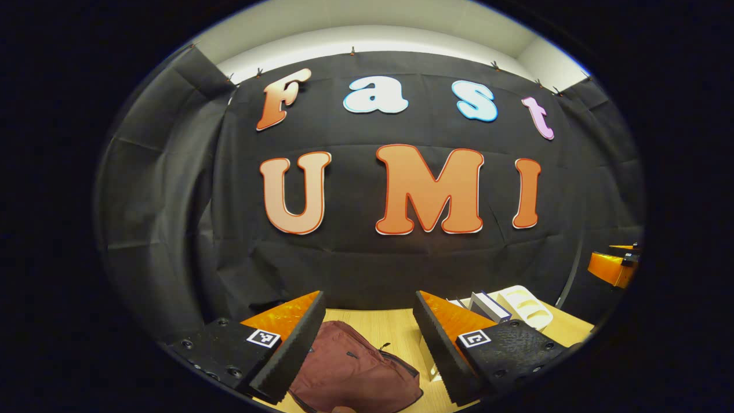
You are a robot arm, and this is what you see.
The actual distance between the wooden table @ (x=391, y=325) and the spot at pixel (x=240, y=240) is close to 0.688 m.
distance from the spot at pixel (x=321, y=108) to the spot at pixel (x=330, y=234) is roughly 0.509 m
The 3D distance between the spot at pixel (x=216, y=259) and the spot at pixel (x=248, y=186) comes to 0.345 m.
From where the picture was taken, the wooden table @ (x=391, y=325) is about 0.544 m away.
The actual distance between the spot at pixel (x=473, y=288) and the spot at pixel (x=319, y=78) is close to 1.143 m.
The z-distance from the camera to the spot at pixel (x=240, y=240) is 0.602 m.
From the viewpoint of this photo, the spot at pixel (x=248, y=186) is 0.613 m away.
